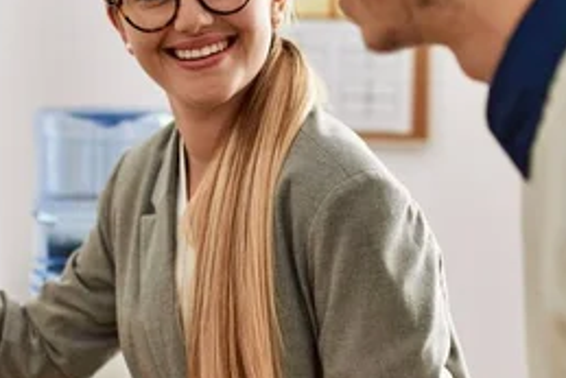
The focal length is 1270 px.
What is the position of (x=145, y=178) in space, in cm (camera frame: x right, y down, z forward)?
(-19, -1, 171)

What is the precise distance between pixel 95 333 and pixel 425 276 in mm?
571

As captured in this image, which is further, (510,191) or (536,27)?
(510,191)

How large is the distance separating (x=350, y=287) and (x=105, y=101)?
5.29ft

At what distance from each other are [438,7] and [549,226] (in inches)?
8.7

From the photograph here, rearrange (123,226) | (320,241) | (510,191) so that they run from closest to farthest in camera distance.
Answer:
(320,241) → (123,226) → (510,191)

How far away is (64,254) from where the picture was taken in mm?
2492

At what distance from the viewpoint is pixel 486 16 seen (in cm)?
95

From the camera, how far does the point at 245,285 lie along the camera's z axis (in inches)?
58.2

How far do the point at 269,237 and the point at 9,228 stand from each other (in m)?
1.11

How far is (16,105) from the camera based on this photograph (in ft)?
8.14

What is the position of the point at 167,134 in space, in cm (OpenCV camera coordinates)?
(-16, -8, 175)

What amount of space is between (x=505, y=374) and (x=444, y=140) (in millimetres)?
571

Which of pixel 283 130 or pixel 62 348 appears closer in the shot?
pixel 283 130

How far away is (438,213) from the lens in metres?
2.99

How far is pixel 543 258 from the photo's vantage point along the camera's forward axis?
85cm

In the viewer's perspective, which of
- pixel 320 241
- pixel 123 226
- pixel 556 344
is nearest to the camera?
pixel 556 344

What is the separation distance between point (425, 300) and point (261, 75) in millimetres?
349

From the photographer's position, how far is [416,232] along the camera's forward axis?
150cm

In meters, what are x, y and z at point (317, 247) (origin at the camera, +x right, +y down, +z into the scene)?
(0.04, 0.07, 1.45)

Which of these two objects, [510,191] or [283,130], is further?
[510,191]

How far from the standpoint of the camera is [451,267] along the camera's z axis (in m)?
3.01

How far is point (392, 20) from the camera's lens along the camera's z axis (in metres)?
1.00
